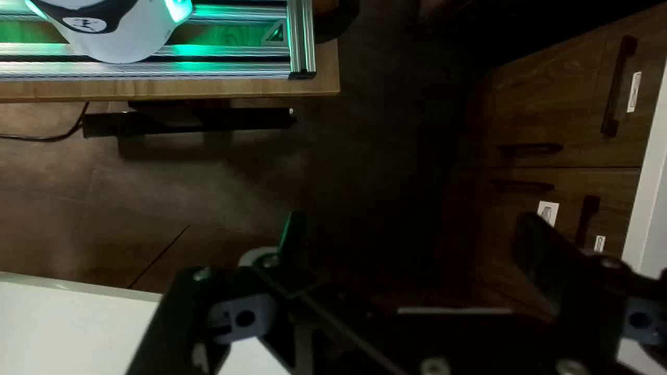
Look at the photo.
The camera is separated from pixel [196, 277] by 11 cm.
The distance of the white counter at pixel [68, 323] from the dark floor at pixel [219, 192] is about 93 cm.
From the lens, the dark floor at pixel [219, 192] is about 141 cm away.
